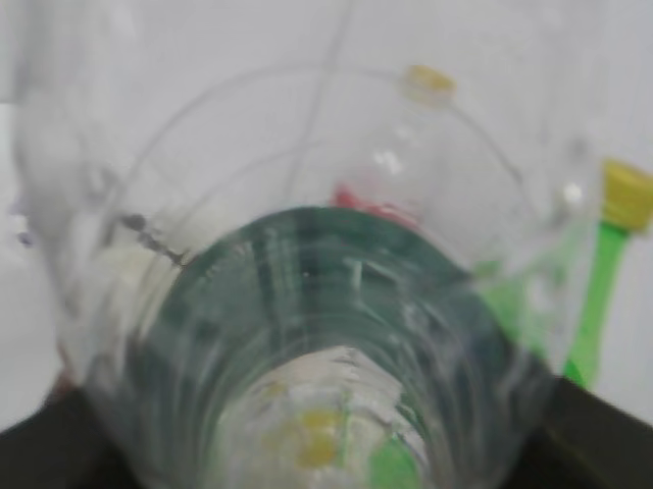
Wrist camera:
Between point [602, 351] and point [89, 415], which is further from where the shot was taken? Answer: I'd go with point [602, 351].
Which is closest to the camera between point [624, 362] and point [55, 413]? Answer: It's point [55, 413].
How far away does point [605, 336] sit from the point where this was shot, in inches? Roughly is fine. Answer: It's about 14 in away.
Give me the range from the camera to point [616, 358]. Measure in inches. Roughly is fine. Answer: The camera is 14 in from point [616, 358].
